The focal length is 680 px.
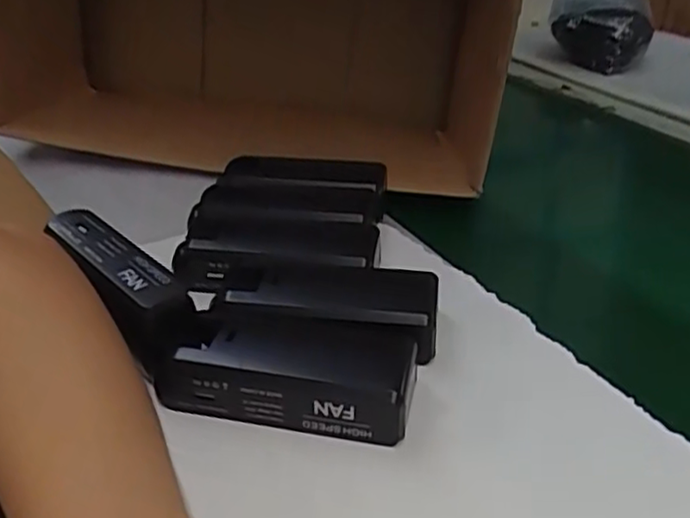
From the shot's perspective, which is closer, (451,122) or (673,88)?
(451,122)

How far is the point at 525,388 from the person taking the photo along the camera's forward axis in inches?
11.59

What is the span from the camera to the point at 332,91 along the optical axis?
1.780 ft

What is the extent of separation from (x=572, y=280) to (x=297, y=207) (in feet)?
2.863

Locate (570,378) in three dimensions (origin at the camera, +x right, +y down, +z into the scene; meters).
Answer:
(0.098, 0.052, 0.297)

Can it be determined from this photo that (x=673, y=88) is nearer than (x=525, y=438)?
No

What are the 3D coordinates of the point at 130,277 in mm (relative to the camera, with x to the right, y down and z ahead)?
(-96, 8, 304)

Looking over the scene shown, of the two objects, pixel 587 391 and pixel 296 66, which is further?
pixel 296 66

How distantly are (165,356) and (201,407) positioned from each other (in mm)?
27

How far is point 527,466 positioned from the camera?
25.8 cm

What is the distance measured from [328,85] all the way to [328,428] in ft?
1.081

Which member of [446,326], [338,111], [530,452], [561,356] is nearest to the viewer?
[530,452]

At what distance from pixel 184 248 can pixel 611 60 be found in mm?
525

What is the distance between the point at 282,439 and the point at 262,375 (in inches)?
1.13

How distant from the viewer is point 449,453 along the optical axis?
27.1cm

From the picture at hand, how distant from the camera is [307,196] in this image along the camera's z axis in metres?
0.407

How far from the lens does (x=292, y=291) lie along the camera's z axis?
33.6cm

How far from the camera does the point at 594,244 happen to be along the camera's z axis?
1.061 m

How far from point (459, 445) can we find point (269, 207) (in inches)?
7.51

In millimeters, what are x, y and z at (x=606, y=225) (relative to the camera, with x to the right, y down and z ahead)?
(389, -49, 1012)

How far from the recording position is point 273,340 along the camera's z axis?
297 millimetres

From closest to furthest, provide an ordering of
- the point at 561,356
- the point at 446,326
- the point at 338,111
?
the point at 561,356 → the point at 446,326 → the point at 338,111

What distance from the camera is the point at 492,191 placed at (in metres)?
1.059
